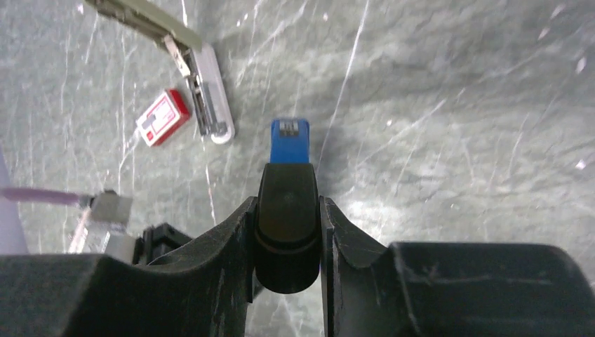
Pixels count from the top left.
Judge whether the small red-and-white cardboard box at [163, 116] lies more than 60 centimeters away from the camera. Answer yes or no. No.
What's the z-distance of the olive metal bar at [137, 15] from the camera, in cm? 25.2
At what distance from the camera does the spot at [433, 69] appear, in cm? 23.8
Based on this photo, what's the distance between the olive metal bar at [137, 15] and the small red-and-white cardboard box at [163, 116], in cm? 12.2
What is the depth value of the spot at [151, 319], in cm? 5.1
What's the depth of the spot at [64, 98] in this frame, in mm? 456
